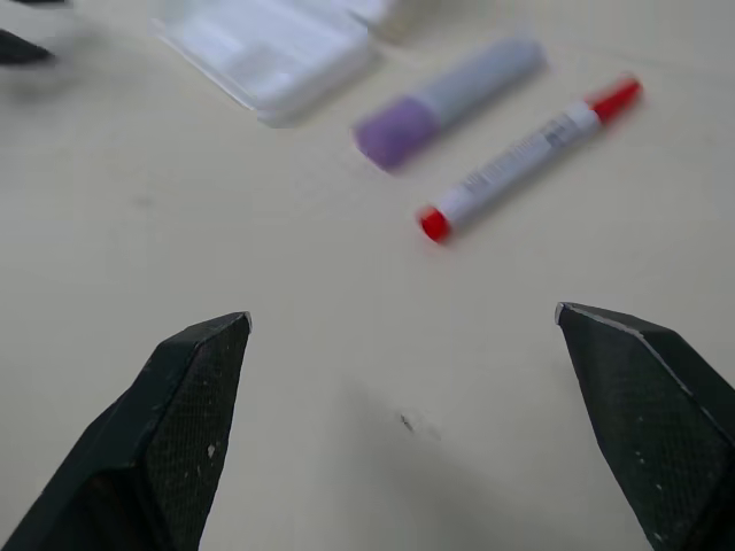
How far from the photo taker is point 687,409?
0.063 m

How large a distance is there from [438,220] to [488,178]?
0.033 meters

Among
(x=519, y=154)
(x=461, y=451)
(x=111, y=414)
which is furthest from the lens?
(x=519, y=154)

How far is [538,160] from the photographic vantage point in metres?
0.204

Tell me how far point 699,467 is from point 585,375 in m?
0.031

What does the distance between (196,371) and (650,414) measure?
72 mm

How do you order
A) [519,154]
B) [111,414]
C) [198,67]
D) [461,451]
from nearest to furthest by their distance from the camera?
[111,414] < [461,451] < [519,154] < [198,67]

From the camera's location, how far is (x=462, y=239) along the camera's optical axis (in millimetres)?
196

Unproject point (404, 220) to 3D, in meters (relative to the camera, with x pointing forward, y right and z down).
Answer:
(0.207, 0.020, -0.025)

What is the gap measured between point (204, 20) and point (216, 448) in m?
0.361

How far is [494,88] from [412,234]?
0.330 feet

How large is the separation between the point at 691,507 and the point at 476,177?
0.159 meters

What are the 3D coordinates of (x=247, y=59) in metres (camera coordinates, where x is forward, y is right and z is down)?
(0.301, -0.076, -0.145)

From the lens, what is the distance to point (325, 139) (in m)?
0.246

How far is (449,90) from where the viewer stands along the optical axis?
23.4 cm

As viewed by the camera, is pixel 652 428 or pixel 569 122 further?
pixel 569 122

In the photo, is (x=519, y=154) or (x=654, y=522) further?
(x=519, y=154)

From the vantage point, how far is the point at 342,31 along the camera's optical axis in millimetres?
294

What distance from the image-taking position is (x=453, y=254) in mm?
193

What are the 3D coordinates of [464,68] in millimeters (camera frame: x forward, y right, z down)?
(241, 55, -111)

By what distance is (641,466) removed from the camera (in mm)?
72

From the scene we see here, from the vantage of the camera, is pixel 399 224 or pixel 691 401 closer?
pixel 691 401

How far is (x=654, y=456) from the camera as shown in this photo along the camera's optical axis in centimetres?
7.0
